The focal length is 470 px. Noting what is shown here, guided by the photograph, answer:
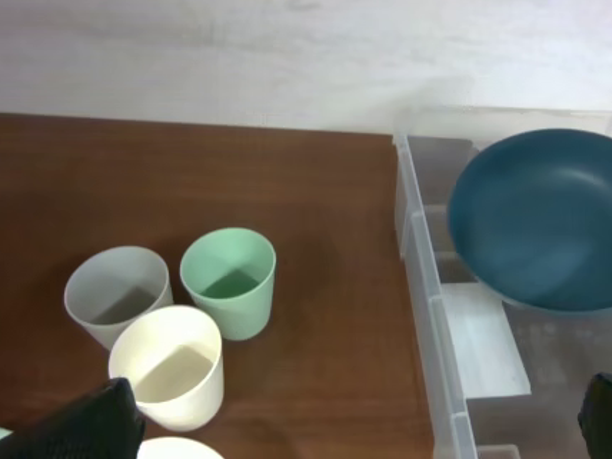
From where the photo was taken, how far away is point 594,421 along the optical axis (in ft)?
0.277

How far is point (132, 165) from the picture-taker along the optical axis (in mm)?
610

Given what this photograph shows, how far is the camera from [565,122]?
1.515ft

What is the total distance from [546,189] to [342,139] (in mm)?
316

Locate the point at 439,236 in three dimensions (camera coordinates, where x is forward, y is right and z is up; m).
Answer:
(0.520, 0.154, -0.008)

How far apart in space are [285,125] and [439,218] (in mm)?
258

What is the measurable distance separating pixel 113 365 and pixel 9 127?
46.9 centimetres

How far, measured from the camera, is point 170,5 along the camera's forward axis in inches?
21.99

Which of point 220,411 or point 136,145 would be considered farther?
point 136,145

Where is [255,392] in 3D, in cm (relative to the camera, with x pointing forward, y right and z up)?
(40.4, -4.2, -14.0)

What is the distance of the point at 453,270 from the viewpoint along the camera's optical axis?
1.596ft

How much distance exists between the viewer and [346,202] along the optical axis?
0.561 m

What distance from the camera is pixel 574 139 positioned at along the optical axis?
0.375 metres

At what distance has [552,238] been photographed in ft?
1.230

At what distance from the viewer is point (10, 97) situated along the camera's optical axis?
669 mm

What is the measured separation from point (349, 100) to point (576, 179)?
32.6 centimetres

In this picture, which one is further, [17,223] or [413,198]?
[17,223]

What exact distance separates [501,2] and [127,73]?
468 mm

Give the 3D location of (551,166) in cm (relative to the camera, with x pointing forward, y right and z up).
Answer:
(39.1, 21.9, 5.7)

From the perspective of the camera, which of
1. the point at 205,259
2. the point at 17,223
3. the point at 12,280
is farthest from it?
the point at 17,223

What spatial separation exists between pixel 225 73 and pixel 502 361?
0.475 meters

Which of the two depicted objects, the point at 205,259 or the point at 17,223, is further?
the point at 17,223

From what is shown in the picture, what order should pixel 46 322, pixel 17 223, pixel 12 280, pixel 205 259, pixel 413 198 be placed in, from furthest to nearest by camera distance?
pixel 17 223 > pixel 12 280 > pixel 46 322 > pixel 205 259 > pixel 413 198
